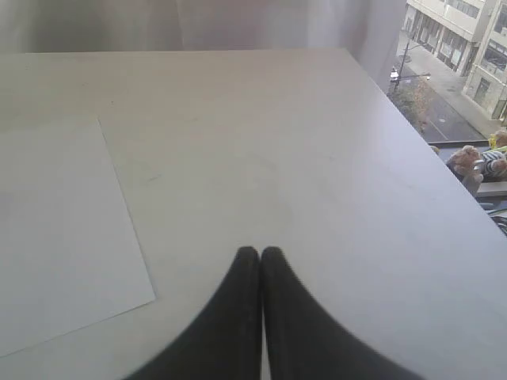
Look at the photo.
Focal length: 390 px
Distance from the claw tips to the paper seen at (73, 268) is estimated at 24 cm.
